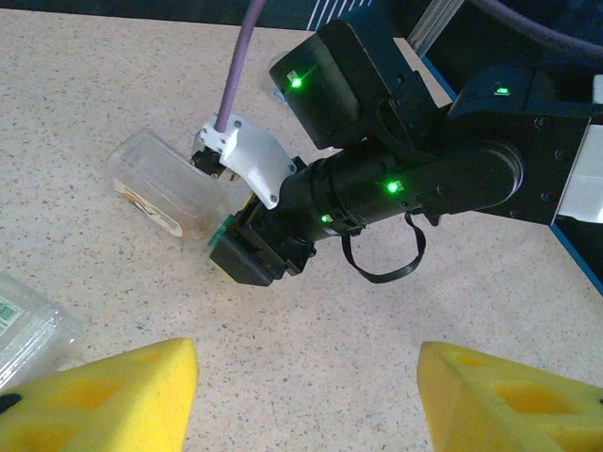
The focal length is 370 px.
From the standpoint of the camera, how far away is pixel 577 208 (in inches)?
6.81

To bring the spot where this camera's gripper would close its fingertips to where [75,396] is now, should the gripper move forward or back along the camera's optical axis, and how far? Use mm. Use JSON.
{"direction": "back", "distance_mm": 24}

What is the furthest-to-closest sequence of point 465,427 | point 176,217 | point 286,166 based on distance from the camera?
point 176,217, point 286,166, point 465,427

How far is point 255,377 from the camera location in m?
0.327

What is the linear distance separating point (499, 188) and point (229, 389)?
0.864ft

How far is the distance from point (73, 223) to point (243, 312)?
17.7 centimetres

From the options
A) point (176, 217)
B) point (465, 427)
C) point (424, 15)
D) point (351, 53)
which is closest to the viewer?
point (465, 427)

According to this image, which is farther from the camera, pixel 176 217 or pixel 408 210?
pixel 176 217

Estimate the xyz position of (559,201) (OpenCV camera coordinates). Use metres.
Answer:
(0.123, -0.012, 0.173)

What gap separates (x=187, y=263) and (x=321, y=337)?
0.501 ft

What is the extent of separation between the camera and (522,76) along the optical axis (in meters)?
0.185

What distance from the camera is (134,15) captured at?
1.645 ft

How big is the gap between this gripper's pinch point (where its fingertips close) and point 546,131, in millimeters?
145

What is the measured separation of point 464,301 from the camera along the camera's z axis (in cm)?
46.4

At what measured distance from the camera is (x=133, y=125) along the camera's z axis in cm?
41.5

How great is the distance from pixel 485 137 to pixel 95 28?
0.509 m

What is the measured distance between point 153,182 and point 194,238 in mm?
72

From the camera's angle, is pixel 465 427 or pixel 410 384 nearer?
pixel 465 427

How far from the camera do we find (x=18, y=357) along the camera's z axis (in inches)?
8.97

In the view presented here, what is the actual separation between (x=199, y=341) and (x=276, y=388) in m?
0.081

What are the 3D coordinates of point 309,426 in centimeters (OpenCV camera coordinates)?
(0.7, 17.7, 32.2)

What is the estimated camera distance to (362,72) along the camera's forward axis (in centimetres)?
19.5

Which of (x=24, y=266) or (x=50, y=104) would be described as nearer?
(x=24, y=266)

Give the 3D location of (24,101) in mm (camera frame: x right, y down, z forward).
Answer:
(-291, -130, 380)

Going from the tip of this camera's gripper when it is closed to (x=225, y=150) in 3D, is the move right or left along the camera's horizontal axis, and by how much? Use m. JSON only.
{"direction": "left", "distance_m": 0.053}

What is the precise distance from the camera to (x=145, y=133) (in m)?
0.344

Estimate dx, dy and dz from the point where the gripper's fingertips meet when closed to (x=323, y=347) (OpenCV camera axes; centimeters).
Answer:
(2.1, 8.7, 27.1)
